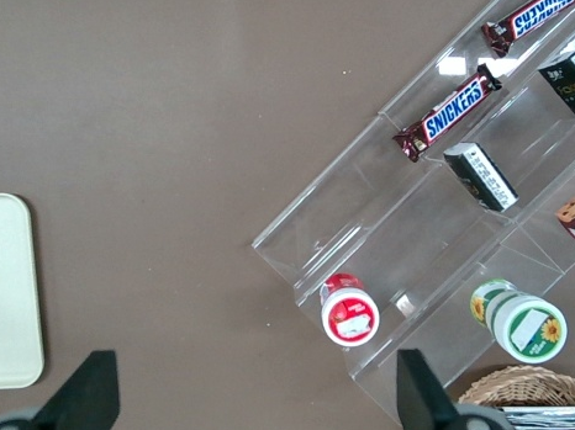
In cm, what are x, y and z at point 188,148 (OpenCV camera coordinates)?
(-12.5, -8.4, 61.3)

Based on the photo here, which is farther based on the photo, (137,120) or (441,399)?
(137,120)

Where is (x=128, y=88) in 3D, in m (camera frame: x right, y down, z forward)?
(-0.197, -0.158, 0.602)

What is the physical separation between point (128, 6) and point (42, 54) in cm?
12.2

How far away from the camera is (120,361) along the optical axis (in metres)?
0.645

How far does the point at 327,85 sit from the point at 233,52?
0.406ft

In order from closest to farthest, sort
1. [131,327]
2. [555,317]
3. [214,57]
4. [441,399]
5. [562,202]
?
1. [441,399]
2. [555,317]
3. [562,202]
4. [214,57]
5. [131,327]

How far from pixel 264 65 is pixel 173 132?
0.142m

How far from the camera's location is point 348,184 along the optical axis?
0.620 m

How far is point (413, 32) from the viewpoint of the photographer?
23.54 inches

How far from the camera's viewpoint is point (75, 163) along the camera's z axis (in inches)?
24.20

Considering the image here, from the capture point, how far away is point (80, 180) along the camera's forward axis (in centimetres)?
61.8

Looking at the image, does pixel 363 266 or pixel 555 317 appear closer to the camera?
pixel 555 317

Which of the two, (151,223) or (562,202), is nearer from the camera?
(562,202)

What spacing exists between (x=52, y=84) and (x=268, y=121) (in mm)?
270

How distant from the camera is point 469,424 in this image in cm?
10.3

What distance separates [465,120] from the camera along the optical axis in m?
0.585

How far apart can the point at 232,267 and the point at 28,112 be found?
31.9cm

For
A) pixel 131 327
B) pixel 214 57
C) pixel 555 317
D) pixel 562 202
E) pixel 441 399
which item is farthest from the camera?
pixel 131 327

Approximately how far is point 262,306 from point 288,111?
25.2 centimetres

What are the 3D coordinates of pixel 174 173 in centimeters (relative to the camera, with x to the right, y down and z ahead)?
(-14.2, -5.3, 61.6)

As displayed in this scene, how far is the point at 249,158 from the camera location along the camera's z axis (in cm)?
61.6

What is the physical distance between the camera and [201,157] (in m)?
0.614
